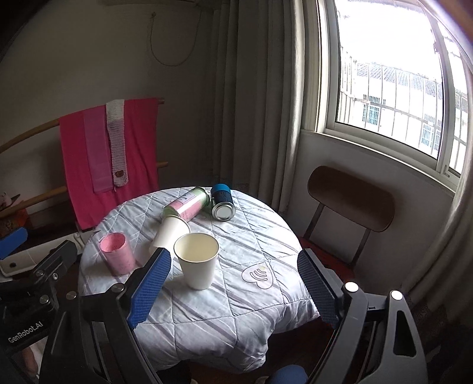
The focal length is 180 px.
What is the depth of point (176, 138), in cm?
145.4
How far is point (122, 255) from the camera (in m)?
0.29
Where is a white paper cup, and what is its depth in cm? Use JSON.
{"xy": [196, 251], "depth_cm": 30.8}
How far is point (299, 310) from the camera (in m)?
0.30
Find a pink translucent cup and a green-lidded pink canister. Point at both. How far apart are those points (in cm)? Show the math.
Pink translucent cup: at (118, 260), depth ≈ 28.7 cm
Green-lidded pink canister: at (189, 204), depth ≈ 47.0 cm
Gap across the image ≈ 14.9 cm
Depth gap = 47.0 − 28.7 = 18.3 cm
Distance = √(gap across the image² + depth gap²) = √(14.9² + 18.3²) = 23.6 cm
